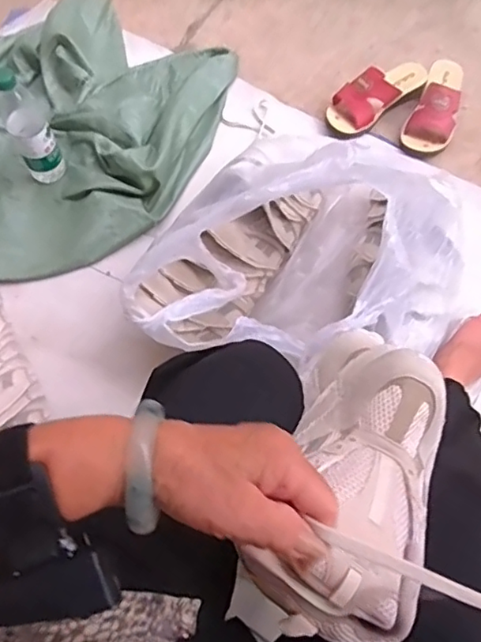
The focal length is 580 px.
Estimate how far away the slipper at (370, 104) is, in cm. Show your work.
Edges: (331, 130), (413, 62)
Physical span across the line of sight: about 19.8 cm
Apparent span = sqrt((413 - 331)^2 + (130 - 62)^2) = 107 px
Depth = focal length * physical span / apparent span = 580 * 19.8 / 107 = 107.3 cm
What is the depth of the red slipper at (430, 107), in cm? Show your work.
Edges: (459, 64), (417, 154)
Physical span across the line of sight: about 18.3 cm
Apparent span = sqrt((459 - 417)^2 + (154 - 64)^2) = 99 px
Depth = focal length * physical span / apparent span = 580 * 18.3 / 99 = 107.2 cm
